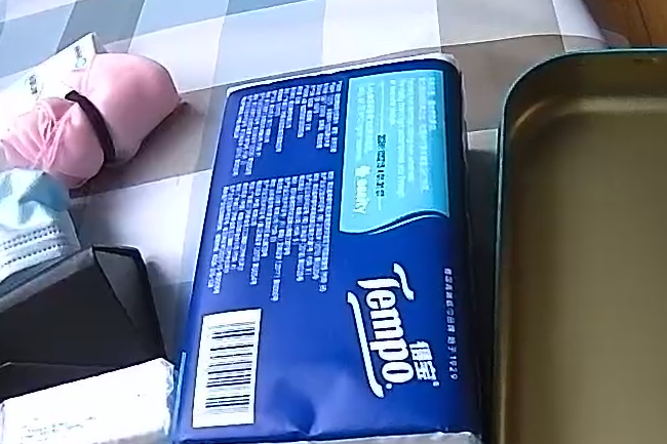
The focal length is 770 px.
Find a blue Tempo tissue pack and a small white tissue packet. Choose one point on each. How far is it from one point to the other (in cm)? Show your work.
Blue Tempo tissue pack: at (339, 269), depth ~ 23.6 cm
Small white tissue packet: at (86, 422), depth ~ 23.0 cm
Gap across the image ~ 9.9 cm
Depth gap = 23.6 - 23.0 = 0.6 cm
Distance = sqrt(gap across the image**2 + depth gap**2) = sqrt(9.9**2 + 0.6**2) = 9.9 cm
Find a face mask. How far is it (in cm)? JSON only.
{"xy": [5, 235], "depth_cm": 29.0}
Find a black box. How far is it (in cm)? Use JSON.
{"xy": [61, 320], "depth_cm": 26.2}
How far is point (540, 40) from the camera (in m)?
0.364
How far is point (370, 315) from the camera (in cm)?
22.6
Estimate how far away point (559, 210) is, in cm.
30.3
